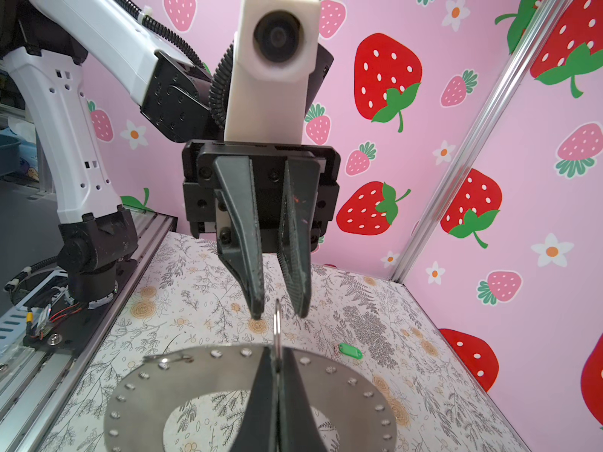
### What is the distance between the surface at column 467, row 295 and the surface at column 250, row 39, measured point to point? Tell me briefly.
It's about 75.2 centimeters.

### Looking at this photo, what's the depth of the surface at column 492, row 388? Tell me briefly.
Maybe 58.1 centimeters.

### Out of the surface at column 17, row 49 and the surface at column 74, row 279, which is closer in? Tell me briefly.
The surface at column 17, row 49, I think.

### How far back from the lens is the surface at column 250, row 39? Tell me briefly.
The camera is 10.9 centimeters from the surface at column 250, row 39.

### distance camera the surface at column 68, row 252
Tell me briefly.
Its depth is about 31.3 centimeters.

### Along the viewing direction, how far away is the surface at column 303, row 254? Tell me briefly.
About 11.2 centimeters.

### Please verify whether the lens is less than 97 centimeters from the surface at column 467, row 295.
Yes

### Next, the distance between the surface at column 303, row 254 and the surface at column 492, row 388. Tell me briefly.
About 69.0 centimeters, straight-line.

